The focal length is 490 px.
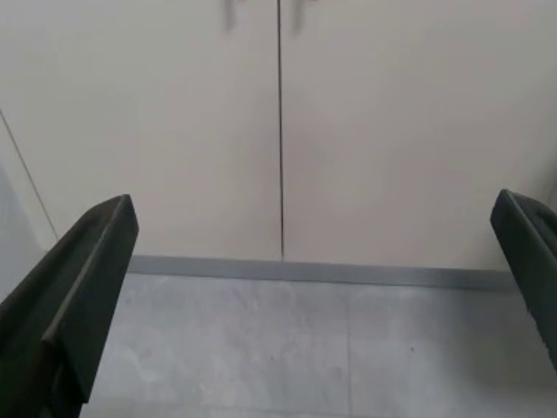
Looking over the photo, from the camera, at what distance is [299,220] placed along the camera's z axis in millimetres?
800

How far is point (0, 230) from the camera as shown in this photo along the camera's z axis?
0.761 m

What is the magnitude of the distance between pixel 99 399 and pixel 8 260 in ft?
0.896

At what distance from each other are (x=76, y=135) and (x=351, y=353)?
58.0 centimetres

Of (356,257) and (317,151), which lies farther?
(356,257)

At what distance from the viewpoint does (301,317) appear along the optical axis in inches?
36.06

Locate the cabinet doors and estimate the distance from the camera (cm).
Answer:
[289, 105], 66.0 cm

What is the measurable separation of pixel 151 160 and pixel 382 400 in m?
0.536

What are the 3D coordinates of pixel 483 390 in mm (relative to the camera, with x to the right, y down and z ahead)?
(344, 305, 789)

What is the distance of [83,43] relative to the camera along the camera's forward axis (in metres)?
0.620

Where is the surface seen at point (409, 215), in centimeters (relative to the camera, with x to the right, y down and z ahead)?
(21.0, 1.1, 77.7)

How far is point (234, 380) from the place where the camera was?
810 mm

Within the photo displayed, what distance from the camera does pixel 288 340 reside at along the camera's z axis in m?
0.875

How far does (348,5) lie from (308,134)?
181 millimetres

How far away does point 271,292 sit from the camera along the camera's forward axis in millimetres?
968

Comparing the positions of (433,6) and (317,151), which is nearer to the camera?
(433,6)

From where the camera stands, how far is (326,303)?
37.22 inches

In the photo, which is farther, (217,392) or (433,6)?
(217,392)
